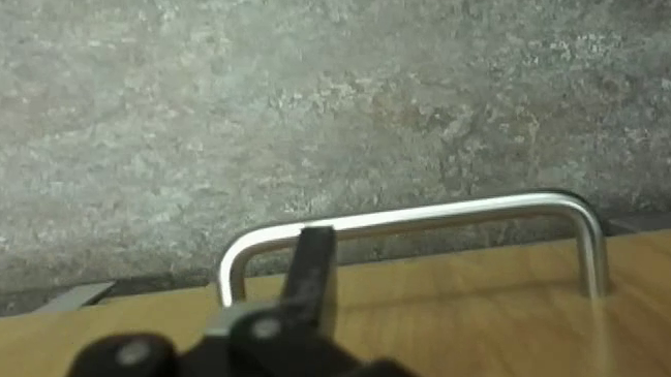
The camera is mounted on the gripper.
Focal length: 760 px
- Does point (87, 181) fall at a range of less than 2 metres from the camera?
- yes
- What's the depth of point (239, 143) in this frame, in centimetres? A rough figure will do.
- Around 97 centimetres.
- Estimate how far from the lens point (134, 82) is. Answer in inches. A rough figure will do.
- Around 38 inches.
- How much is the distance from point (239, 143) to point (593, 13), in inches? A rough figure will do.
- Approximately 19 inches.
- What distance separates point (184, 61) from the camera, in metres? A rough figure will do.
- The depth is 0.96 metres.
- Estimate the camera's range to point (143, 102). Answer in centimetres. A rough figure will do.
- Looks like 97 centimetres.
